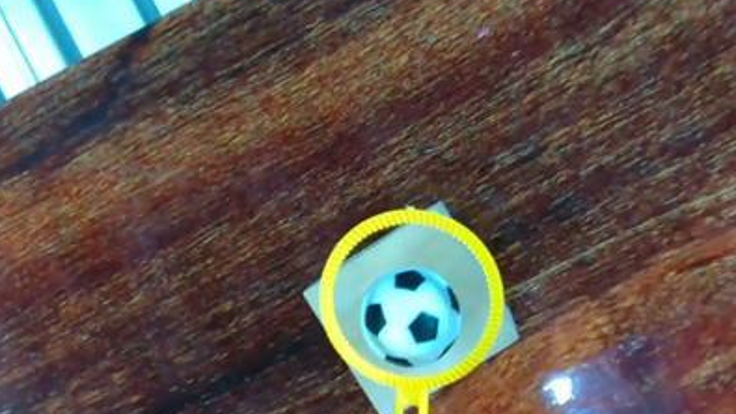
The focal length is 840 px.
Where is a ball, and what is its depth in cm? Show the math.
Location: (410, 303)
Edge pixels: (362, 317), (459, 317)
Size in the image = 459 − 362 = 97 px
Physical size ≈ 3.3 cm
Distance = focal length × physical size / size in the image = 840 × 3.3 / 97 = 28.6 cm
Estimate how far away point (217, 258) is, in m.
0.38
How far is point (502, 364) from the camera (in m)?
0.38
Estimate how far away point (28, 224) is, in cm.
38.4
